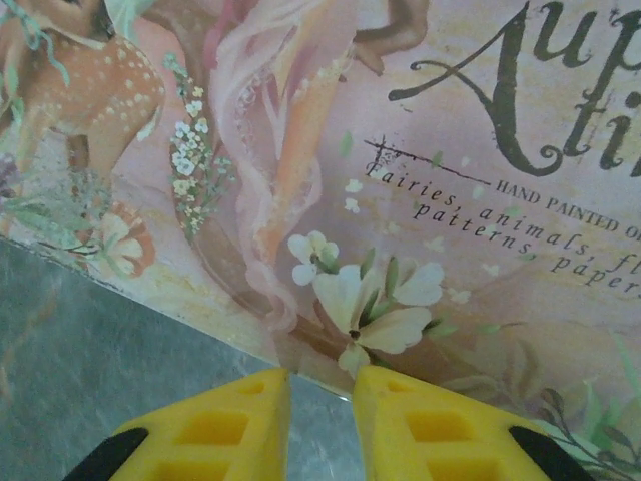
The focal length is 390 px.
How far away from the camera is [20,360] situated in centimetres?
22.5

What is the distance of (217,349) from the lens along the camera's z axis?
19.6cm

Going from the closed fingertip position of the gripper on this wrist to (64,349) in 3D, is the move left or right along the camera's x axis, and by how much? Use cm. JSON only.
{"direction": "left", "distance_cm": 14.6}

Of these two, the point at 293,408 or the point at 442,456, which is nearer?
the point at 442,456

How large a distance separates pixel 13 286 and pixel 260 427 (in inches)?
8.97

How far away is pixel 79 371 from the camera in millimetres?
217

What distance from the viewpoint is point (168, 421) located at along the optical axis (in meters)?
0.07

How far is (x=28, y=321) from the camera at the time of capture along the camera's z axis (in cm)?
22.1

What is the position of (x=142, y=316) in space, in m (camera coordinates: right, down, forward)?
(-0.095, 0.041, 0.204)

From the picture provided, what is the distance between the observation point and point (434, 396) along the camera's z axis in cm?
7.5

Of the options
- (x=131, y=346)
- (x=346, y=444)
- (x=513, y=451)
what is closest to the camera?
(x=513, y=451)

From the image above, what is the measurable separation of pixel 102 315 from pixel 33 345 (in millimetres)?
52

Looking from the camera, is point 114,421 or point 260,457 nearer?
point 260,457

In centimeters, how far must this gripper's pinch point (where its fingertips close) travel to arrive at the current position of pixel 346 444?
11.4

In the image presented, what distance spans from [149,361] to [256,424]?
166 millimetres

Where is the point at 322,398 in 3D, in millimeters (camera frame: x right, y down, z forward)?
(-1, 77, 186)

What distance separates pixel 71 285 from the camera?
211mm

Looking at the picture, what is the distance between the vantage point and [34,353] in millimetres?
222

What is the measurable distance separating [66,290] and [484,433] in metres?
0.22

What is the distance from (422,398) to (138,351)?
0.18 meters

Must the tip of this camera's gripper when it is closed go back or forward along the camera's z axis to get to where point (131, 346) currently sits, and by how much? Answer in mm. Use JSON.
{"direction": "forward", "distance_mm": 115}

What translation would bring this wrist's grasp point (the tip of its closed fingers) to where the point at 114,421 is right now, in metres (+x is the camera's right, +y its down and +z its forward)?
(-0.117, 0.067, 0.123)

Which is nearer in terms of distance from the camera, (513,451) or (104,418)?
(513,451)

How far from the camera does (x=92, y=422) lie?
220 mm

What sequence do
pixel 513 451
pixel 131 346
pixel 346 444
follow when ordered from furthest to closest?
pixel 131 346, pixel 346 444, pixel 513 451

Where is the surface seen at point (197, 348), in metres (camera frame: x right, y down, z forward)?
(-0.065, 0.056, 0.199)

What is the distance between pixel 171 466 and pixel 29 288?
0.21 meters
